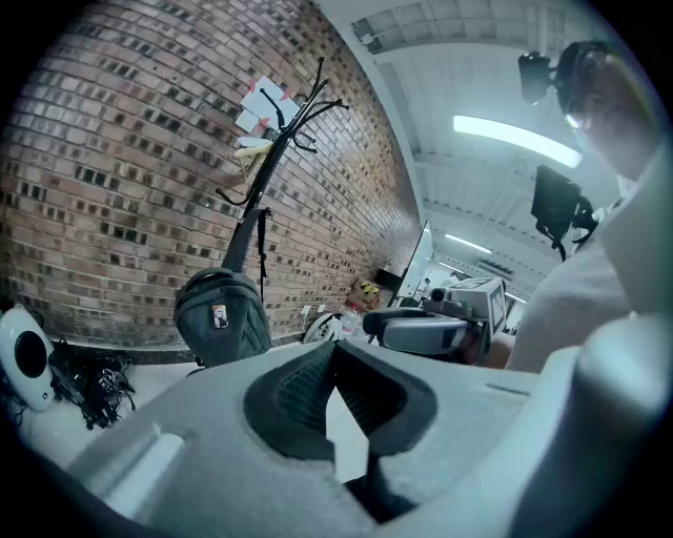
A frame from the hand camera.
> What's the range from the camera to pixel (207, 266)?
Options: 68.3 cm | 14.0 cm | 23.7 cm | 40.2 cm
68.3 cm
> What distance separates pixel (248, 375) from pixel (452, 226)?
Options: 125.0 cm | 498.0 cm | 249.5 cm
498.0 cm
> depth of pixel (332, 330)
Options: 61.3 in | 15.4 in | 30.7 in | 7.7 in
61.3 in
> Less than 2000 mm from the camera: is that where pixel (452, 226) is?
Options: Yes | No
No
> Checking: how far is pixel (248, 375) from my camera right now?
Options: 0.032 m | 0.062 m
0.062 m
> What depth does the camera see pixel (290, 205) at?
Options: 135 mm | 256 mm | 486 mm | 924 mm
924 mm
